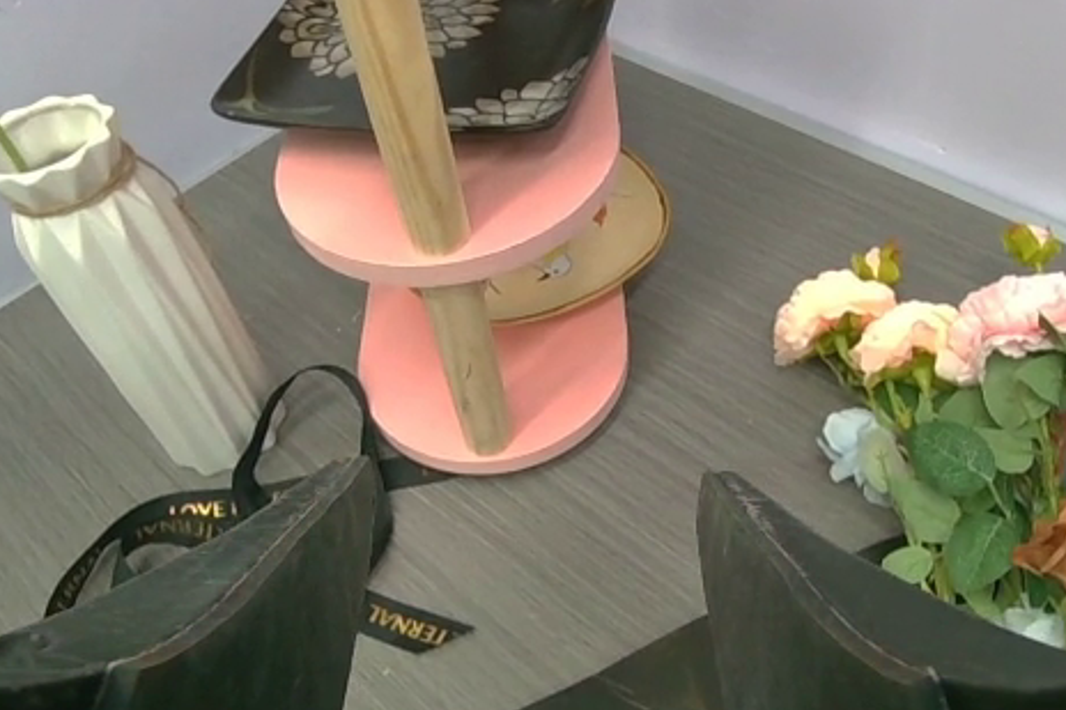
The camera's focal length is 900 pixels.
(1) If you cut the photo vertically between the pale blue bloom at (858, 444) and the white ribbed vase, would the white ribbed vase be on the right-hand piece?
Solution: no
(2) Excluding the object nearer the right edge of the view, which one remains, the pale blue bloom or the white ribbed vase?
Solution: the white ribbed vase
